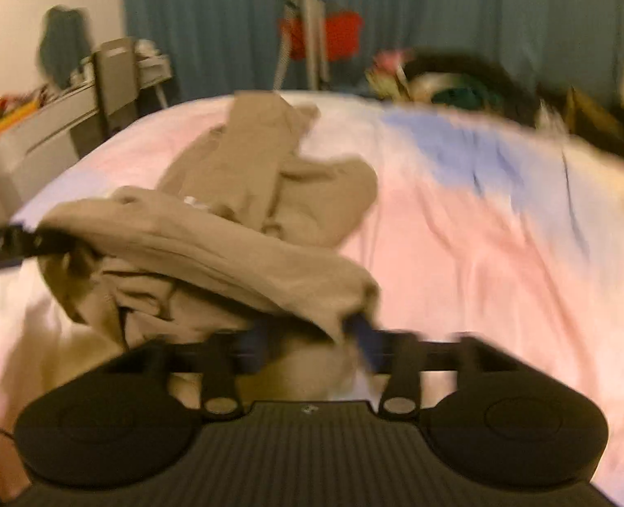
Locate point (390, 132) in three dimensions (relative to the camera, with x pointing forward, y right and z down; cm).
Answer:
(46.0, 12.9, -19.7)

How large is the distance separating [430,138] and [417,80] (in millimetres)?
831

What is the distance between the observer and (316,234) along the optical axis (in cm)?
27.8

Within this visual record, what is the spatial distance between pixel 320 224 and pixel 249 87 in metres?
1.684

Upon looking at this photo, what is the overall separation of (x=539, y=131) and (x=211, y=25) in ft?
5.937

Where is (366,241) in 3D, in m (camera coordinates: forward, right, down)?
(0.284, 0.051, -0.011)

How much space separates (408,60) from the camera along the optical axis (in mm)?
1034

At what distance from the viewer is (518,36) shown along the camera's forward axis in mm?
985

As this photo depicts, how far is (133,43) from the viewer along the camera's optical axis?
3.513ft

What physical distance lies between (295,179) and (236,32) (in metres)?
1.652

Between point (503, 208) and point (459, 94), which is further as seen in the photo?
point (459, 94)

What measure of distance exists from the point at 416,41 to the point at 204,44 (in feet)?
4.031

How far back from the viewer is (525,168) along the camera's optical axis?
0.381m

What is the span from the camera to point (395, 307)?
0.231 meters

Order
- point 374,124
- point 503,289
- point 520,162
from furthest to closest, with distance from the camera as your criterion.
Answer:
1. point 374,124
2. point 520,162
3. point 503,289

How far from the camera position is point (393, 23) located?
1194 mm

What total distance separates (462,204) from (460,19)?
58.10 inches

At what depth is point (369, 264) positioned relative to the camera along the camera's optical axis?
0.863 feet

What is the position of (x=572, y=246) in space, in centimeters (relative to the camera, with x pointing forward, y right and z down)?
(26.3, 31.0, -0.6)

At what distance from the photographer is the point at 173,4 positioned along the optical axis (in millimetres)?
1257

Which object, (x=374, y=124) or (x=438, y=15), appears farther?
(x=438, y=15)

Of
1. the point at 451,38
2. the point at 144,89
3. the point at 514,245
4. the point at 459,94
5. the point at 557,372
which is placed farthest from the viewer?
the point at 144,89

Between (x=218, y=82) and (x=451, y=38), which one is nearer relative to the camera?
(x=451, y=38)
